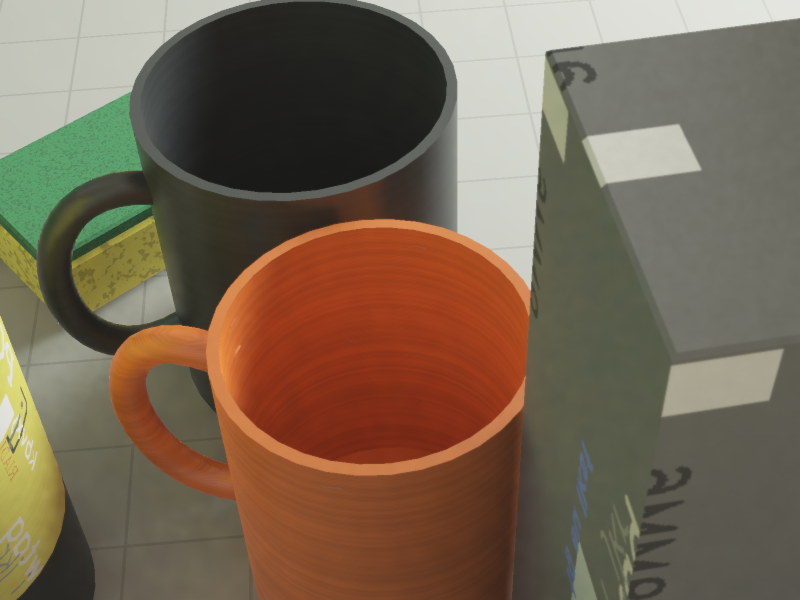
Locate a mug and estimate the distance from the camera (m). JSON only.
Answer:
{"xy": [357, 389], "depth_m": 0.378}

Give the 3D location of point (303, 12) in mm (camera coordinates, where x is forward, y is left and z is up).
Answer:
(393, 29, 88)

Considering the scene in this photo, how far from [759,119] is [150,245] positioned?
0.284 metres

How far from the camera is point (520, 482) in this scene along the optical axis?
309 millimetres

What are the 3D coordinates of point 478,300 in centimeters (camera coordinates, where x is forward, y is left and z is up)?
(33.6, -2.0, 0.0)

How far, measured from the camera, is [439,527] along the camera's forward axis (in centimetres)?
29.8

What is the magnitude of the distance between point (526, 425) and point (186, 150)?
16.6 centimetres

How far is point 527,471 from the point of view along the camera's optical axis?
0.297 m

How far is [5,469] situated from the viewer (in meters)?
0.304

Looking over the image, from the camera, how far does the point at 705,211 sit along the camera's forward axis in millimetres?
189

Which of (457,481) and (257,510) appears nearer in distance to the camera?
(457,481)

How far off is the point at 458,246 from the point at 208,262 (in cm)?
7.4

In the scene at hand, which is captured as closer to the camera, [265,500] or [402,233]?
[265,500]

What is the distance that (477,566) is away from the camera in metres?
0.320

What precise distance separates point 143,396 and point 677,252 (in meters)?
0.200

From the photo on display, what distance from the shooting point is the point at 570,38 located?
1.800 feet

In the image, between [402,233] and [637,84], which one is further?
[402,233]

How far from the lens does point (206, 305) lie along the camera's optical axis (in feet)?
1.221
